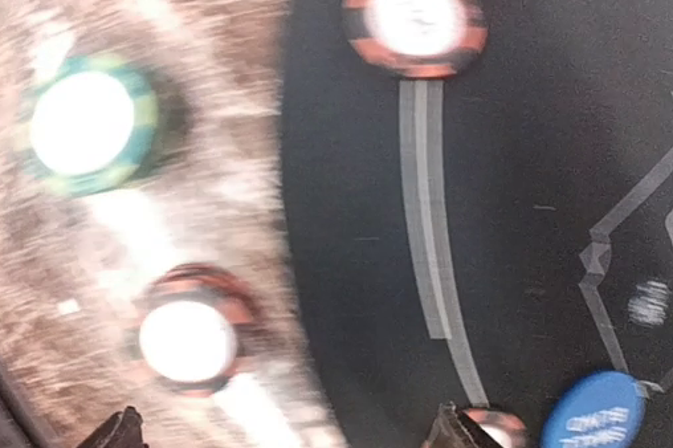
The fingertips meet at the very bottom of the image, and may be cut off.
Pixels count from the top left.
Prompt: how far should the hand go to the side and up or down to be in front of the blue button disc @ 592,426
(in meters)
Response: Right by 0.121 m, then down by 0.051 m

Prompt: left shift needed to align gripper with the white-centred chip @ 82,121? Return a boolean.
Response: True

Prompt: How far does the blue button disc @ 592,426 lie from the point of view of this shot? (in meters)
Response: 0.138 m

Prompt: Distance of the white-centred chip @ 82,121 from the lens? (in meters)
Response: 0.113 m

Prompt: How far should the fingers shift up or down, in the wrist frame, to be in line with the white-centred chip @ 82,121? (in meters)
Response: Up by 0.060 m

